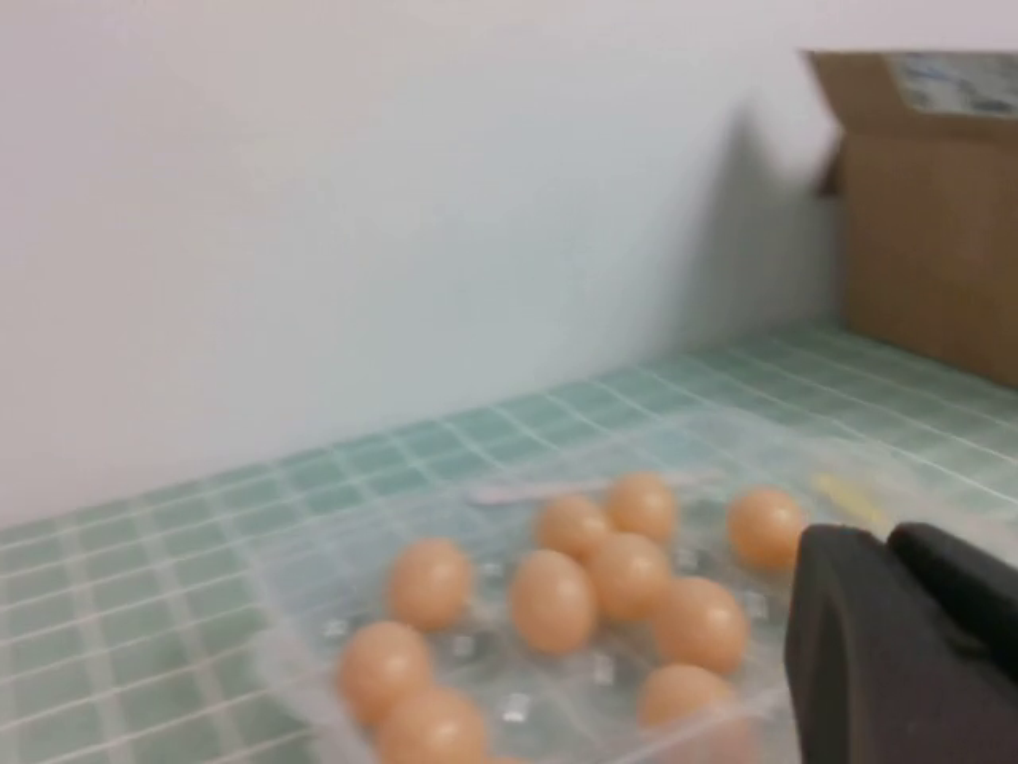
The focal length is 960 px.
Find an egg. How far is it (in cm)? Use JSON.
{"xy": [552, 600], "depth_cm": 45.4}
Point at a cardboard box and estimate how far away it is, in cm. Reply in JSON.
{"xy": [924, 171], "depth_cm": 71.8}
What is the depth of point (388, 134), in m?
0.655
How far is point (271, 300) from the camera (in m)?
0.660
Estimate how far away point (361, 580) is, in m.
0.515
